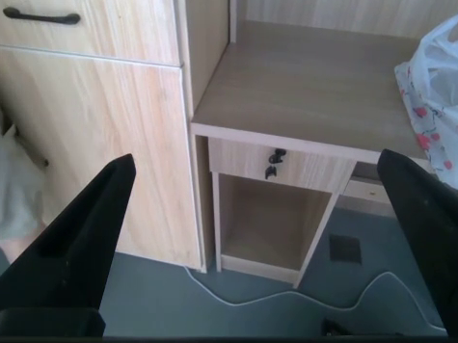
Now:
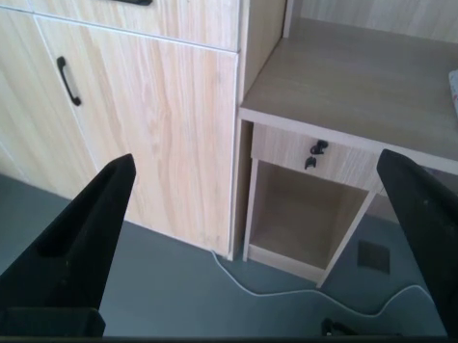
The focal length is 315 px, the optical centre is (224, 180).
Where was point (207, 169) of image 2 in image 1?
[167, 187]
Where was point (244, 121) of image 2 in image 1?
[198, 137]
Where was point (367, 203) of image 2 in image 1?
[332, 204]
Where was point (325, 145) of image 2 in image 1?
[283, 153]
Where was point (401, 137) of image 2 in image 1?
[356, 138]
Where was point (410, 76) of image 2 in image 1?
[359, 73]
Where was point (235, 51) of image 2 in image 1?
[178, 66]
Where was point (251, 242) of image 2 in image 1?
[222, 253]
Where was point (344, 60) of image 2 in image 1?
[294, 62]
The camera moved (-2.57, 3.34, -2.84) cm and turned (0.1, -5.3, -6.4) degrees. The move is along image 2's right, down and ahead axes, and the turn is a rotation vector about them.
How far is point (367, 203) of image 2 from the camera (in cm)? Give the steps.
Match in image 1: (332, 204)
Lens distortion: small
With the camera's turn undone = (332, 204) rotated by (-0.1, 5.3, 6.4) degrees = (362, 219)
Shift in y = 219 − 203 = 16 px
Pixels from centre = 219 − 180 = 39 px
Depth = (focal length × move down − pixels from centre × move ahead) / shift = (315 × 3.34 − 39 × (-2.84)) / 16 = (1052.1 − (-110.76)) / 16 = 1162.86 / 16 = 72.7 cm
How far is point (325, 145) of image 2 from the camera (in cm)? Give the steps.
Match in image 1: (283, 153)
Lens distortion: small
With the camera's turn undone = (283, 153) rotated by (-0.1, 5.3, 6.4) degrees = (316, 161)
Shift in y = 161 − 145 = 16 px
Pixels from centre = 161 − 180 = -19 px
Depth = (focal length × move down − pixels from centre × move ahead) / shift = (315 × 3.34 − (-19) × (-2.84)) / 16 = (1052.1 − 53.96) / 16 = 998.14 / 16 = 62.4 cm
